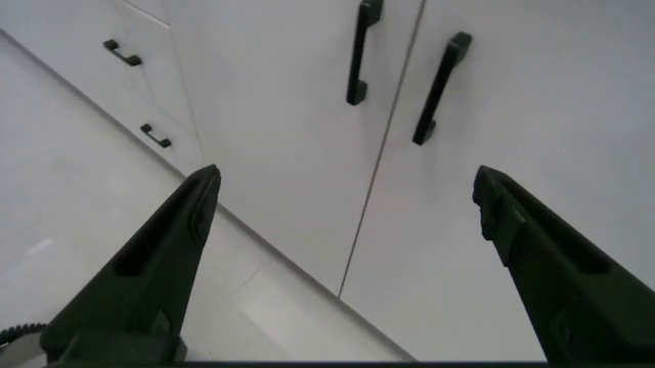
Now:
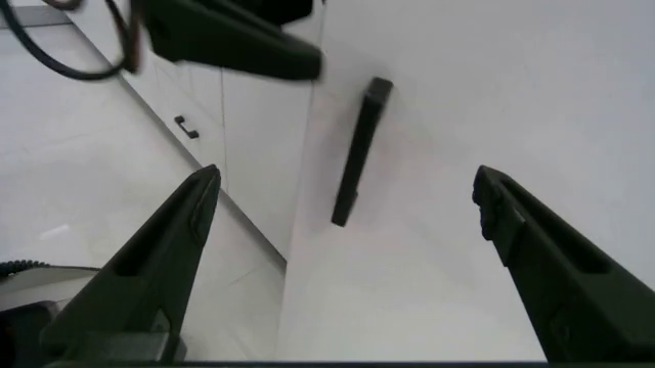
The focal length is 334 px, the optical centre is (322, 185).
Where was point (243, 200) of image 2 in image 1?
[235, 206]
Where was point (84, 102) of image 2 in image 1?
[34, 120]
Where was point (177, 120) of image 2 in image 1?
[144, 129]
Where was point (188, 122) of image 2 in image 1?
[156, 130]
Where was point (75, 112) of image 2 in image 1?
[27, 133]
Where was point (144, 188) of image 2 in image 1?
[126, 205]
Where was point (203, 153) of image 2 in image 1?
[180, 162]
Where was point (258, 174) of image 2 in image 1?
[248, 182]
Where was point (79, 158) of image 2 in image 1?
[46, 185]
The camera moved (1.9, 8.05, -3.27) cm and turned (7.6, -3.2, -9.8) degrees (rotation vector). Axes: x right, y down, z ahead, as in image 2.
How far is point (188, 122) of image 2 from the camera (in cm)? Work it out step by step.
In image 1: (156, 130)
Lens distortion: small
With the camera's turn undone = (156, 130) rotated by (-7.6, 3.2, 9.8) degrees = (189, 151)
Disparity in y = 151 − 122 = 29 px
Pixels from centre = 151 − 185 = -34 px
Depth = (focal length × move down − pixels from centre × move ahead) ÷ disparity = (334 × 8.05 − (-34) × (-3.27)) ÷ 29 = (2688.7 − 111.18) ÷ 29 = 2577.52 ÷ 29 = 88.9 cm
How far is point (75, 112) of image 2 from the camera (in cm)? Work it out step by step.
In image 1: (27, 133)
Lens distortion: small
With the camera's turn undone = (27, 133) rotated by (-7.6, 3.2, 9.8) degrees = (73, 134)
Disparity in y = 134 − 112 = 22 px
Pixels from centre = 134 − 185 = -51 px
Depth = (focal length × move down − pixels from centre × move ahead) ÷ disparity = (334 × 8.05 − (-51) × (-3.27)) ÷ 22 = (2688.7 − 166.77) ÷ 22 = 2521.93 ÷ 22 = 114.6 cm
